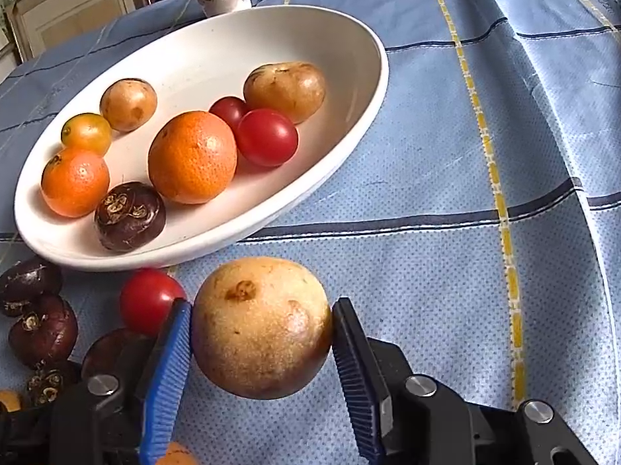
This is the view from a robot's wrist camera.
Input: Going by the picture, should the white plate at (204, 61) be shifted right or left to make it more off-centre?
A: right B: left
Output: B
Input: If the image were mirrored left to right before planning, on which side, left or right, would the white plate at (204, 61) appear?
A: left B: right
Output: B
